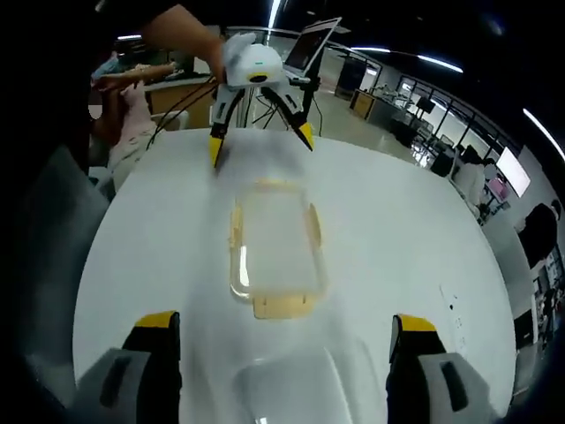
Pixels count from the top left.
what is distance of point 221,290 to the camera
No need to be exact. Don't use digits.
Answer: one hundred eighty-one millimetres
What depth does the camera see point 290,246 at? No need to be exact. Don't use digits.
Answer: two hundred thirty-three millimetres
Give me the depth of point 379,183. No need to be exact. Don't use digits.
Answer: three hundred ninety-one millimetres
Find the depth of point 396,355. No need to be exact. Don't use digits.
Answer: sixty-two millimetres
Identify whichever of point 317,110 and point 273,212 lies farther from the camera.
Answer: point 317,110
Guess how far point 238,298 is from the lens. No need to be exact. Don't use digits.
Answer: one hundred eighty millimetres
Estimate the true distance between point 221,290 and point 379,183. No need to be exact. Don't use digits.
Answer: three hundred ninety-seven millimetres
